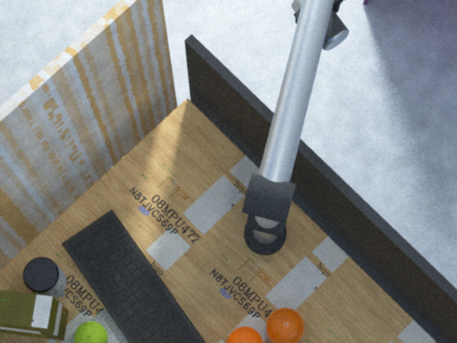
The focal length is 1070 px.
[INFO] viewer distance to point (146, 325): 2.2 metres.
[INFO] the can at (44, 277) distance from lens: 2.2 metres.
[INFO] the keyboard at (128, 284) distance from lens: 2.3 metres.
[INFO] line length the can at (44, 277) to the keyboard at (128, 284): 0.2 metres.
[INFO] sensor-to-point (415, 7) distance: 3.3 metres.
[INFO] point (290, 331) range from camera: 2.2 metres.
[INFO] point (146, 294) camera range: 2.3 metres.
